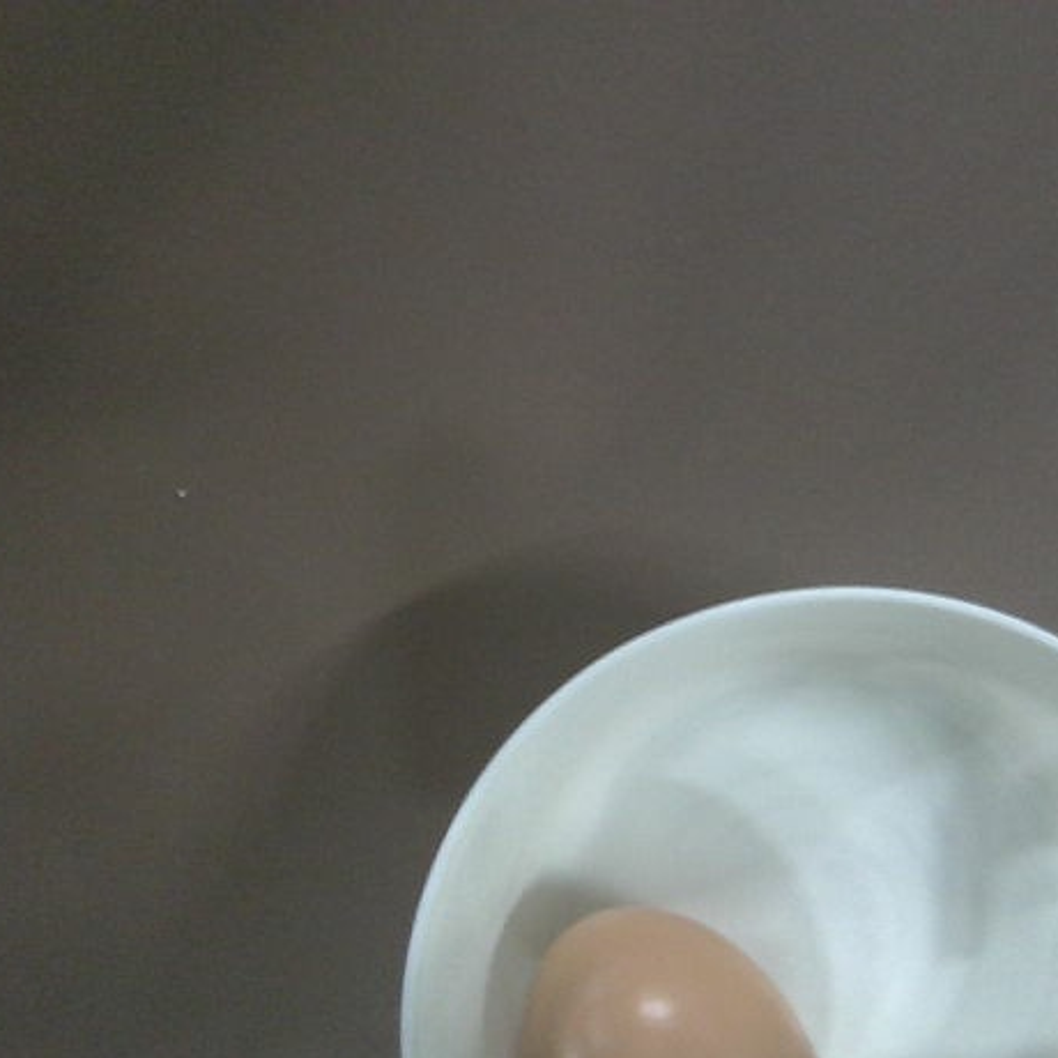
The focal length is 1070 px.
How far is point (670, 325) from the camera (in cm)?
19.0
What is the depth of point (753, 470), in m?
0.189
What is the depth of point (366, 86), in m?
0.192
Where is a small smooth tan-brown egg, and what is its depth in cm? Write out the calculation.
Position in the image: (647, 1010)
Opposite edges: (527, 1006), (787, 1006)
Span in pixels = 787 - 527 = 260 px
Physical span ≈ 4.1 cm
Depth = focal length * physical span / span in pixels = 1070 * 4.1 / 260 = 16.9 cm
